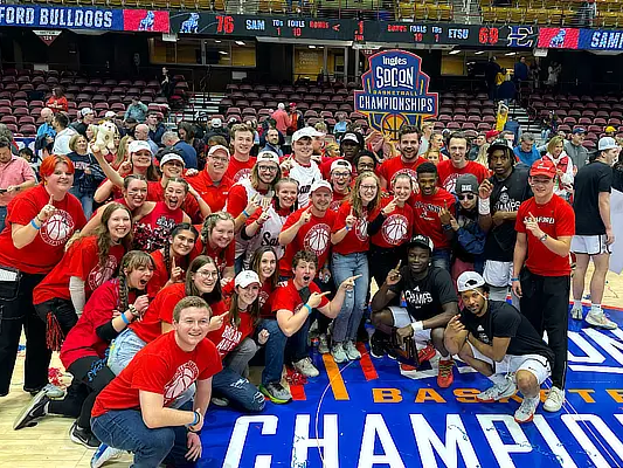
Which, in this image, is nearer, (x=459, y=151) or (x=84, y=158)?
(x=459, y=151)

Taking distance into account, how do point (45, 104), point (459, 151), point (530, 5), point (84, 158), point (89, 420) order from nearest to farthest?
point (89, 420) → point (459, 151) → point (84, 158) → point (45, 104) → point (530, 5)

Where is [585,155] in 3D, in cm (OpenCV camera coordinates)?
(364, -105, 755)

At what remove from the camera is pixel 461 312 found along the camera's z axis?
3948mm

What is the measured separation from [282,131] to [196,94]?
25.8 ft

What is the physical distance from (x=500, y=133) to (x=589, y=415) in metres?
5.96

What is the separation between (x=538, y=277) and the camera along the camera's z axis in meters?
3.91

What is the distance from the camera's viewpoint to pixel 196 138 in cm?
836

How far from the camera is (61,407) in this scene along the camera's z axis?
11.8 ft

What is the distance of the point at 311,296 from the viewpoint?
148 inches

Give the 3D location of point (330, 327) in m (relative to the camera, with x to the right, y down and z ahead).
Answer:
(0.16, 0.78, 4.76)

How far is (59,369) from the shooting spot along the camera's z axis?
13.9 feet

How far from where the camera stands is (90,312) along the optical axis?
11.0 ft

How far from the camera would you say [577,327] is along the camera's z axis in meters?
5.29

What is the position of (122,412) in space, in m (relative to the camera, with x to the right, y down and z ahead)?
(-0.92, 0.87, 2.76)

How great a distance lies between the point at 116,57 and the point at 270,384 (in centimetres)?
1689

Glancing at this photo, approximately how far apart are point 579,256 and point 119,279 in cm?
412

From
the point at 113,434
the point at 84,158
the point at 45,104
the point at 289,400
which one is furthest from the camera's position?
the point at 45,104

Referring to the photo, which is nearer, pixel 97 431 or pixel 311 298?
pixel 97 431

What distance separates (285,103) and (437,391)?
1275 centimetres

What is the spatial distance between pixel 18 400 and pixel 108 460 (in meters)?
1.08

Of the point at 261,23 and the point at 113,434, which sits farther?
the point at 261,23

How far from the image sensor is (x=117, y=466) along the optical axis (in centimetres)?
313
